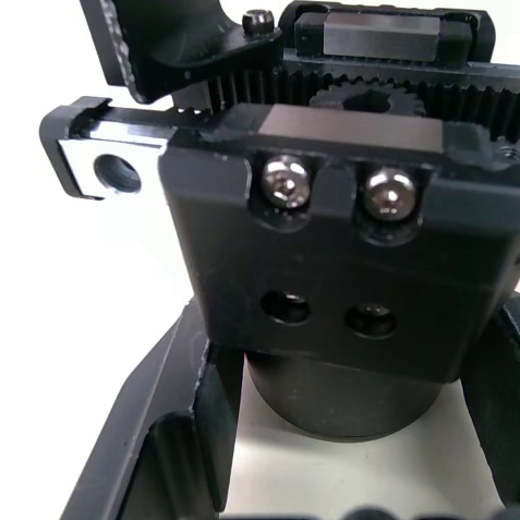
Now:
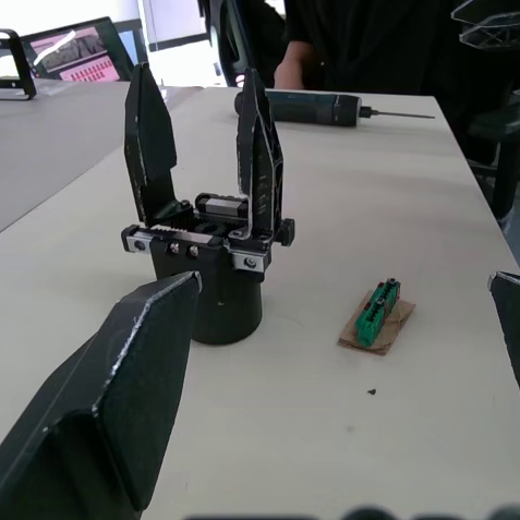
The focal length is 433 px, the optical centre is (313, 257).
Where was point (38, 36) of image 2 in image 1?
out of view
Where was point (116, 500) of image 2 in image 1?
on the gripper
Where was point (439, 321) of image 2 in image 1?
out of view
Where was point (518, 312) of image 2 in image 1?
on the gripper
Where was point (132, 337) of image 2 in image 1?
on the gripper
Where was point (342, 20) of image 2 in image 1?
out of view
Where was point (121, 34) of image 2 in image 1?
out of view
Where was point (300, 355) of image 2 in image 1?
out of view
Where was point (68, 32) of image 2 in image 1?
out of view
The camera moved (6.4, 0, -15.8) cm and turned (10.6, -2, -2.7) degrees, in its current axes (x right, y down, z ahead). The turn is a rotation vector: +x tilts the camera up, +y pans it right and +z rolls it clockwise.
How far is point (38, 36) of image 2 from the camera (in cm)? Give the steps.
Match in image 1: out of view, so can't triangulate
Estimated depth: about 84.9 cm
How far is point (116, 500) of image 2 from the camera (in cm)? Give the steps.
Match in image 1: it moves with the camera, so can't triangulate
Estimated depth: about 6.4 cm
